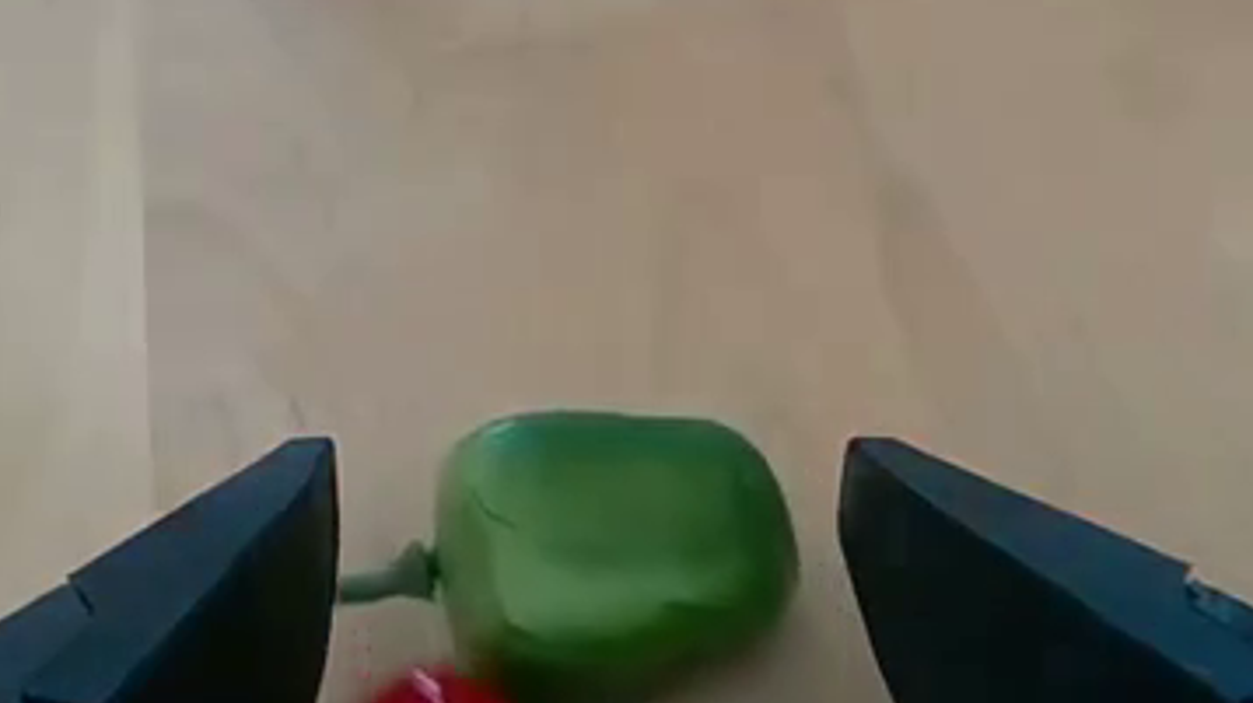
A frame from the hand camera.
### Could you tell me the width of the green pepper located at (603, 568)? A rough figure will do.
For the green pepper located at (603, 568), the width is 3 cm.

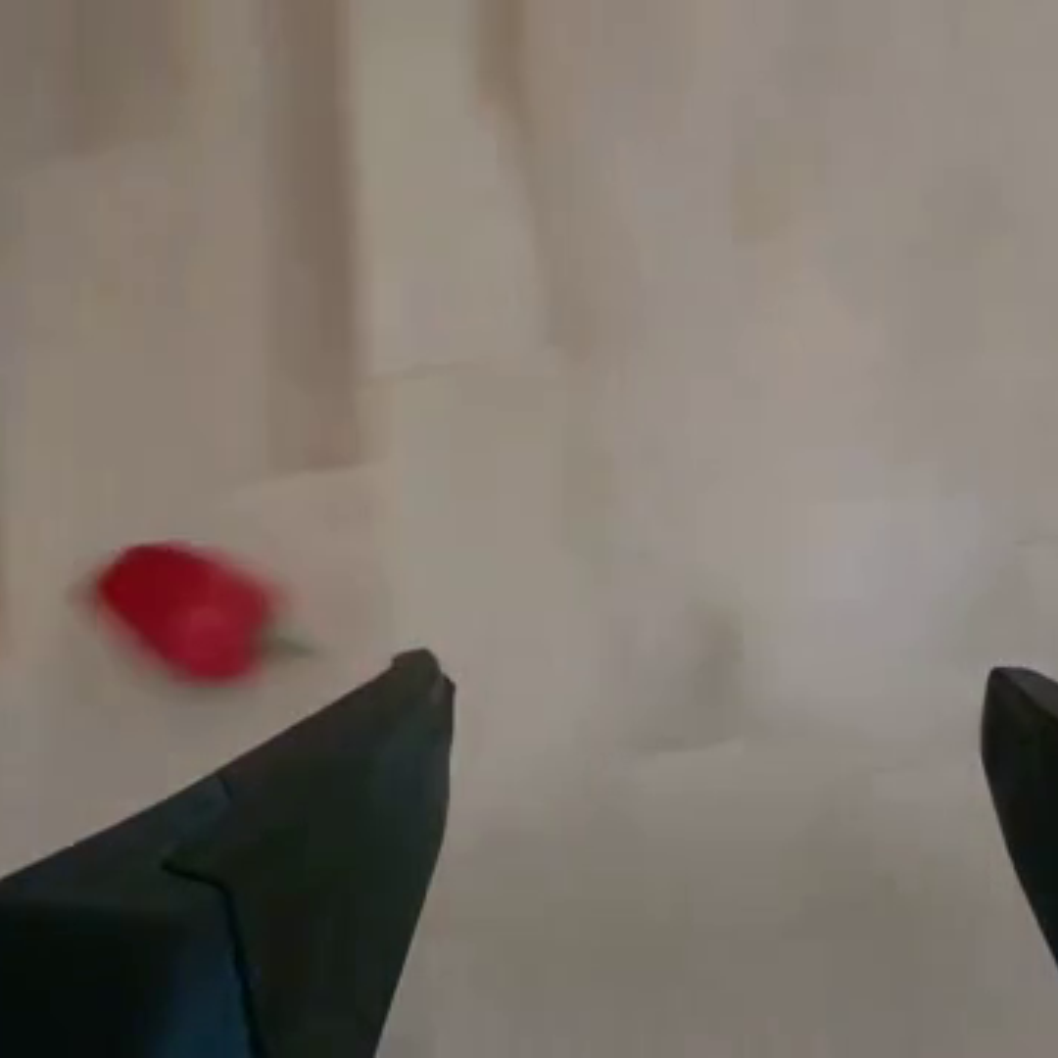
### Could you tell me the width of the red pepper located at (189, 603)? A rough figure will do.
For the red pepper located at (189, 603), the width is 2 cm.

